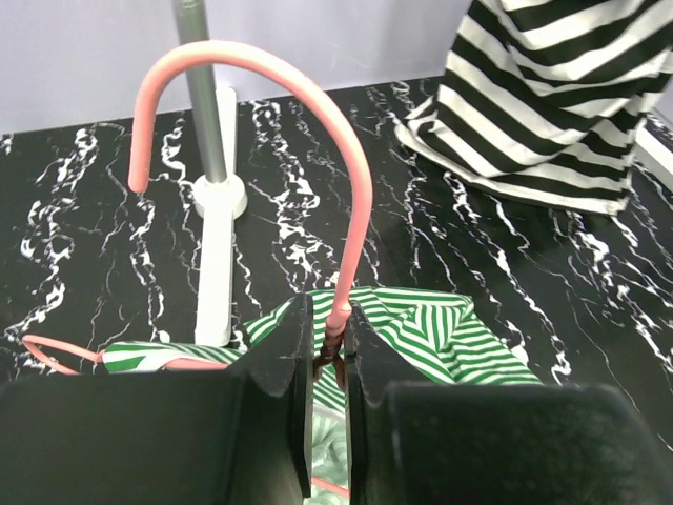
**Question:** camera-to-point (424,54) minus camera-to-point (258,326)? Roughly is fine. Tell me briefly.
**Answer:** 219 mm farther.

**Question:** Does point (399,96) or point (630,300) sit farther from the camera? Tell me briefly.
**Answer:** That's point (399,96).

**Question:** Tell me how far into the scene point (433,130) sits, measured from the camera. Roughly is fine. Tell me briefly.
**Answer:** 516 mm, roughly.

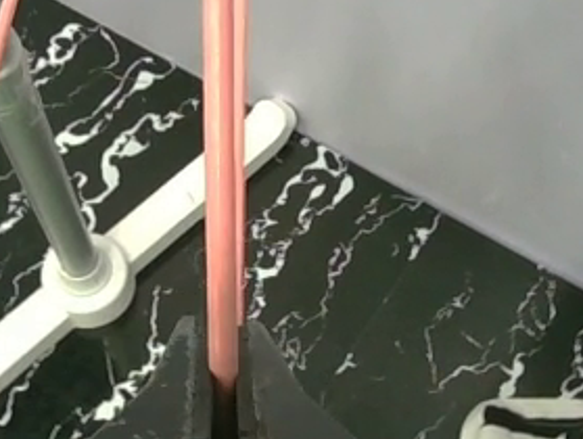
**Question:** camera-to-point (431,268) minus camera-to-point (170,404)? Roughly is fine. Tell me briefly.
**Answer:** 458 mm farther.

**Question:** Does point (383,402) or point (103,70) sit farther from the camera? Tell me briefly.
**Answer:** That's point (103,70).

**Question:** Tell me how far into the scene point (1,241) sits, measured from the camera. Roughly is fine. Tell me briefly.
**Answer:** 559 mm, roughly.

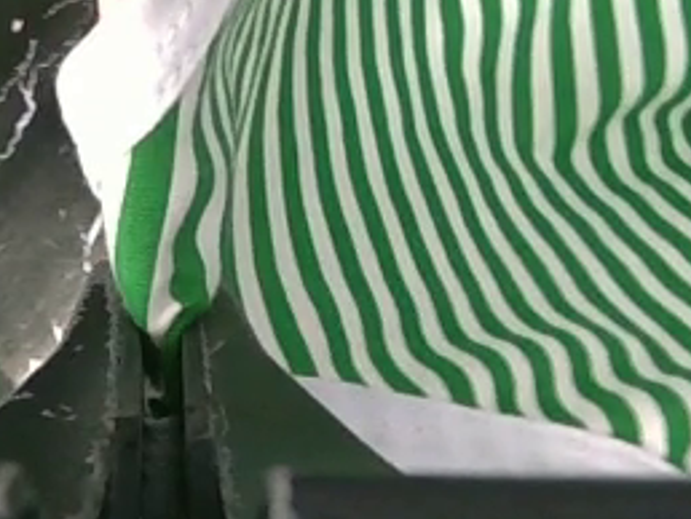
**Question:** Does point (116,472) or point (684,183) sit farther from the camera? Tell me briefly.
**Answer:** That's point (684,183).

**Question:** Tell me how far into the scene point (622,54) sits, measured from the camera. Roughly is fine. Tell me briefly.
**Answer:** 267 mm, roughly.

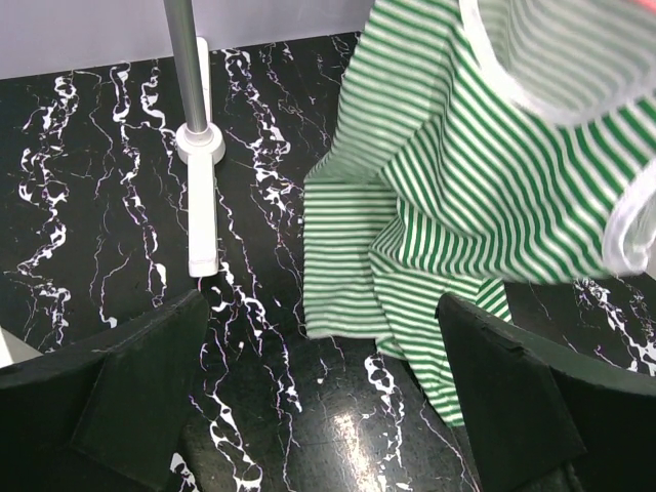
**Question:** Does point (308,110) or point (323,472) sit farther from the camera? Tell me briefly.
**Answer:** That's point (308,110).

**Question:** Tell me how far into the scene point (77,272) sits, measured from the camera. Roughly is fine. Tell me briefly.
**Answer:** 430 mm, roughly.

